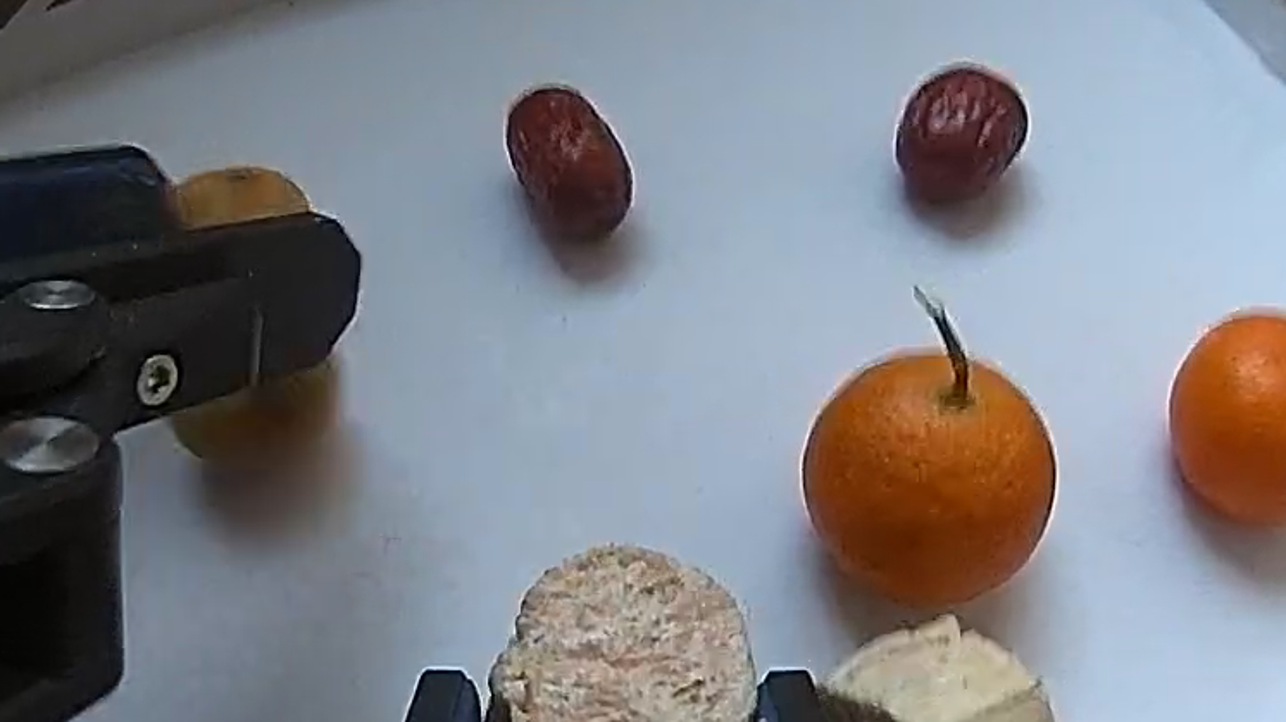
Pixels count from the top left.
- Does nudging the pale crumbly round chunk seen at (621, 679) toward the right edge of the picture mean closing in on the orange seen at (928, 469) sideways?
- Yes.
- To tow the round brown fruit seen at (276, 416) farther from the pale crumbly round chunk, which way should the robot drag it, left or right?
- Left.
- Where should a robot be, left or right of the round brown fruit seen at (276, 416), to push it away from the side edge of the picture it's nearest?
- Left.
